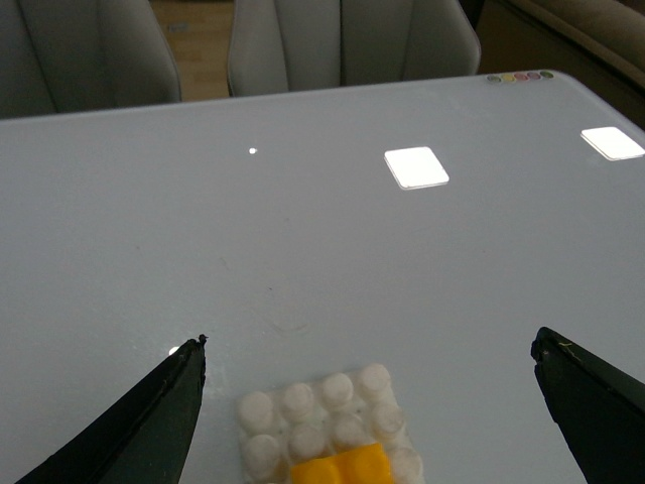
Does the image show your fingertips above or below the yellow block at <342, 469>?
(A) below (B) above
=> (B) above
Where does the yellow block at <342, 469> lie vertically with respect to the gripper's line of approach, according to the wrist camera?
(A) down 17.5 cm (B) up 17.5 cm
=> (A) down 17.5 cm
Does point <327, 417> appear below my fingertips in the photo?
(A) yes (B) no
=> (A) yes
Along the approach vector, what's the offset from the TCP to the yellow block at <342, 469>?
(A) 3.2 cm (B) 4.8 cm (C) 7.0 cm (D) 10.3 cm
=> (C) 7.0 cm
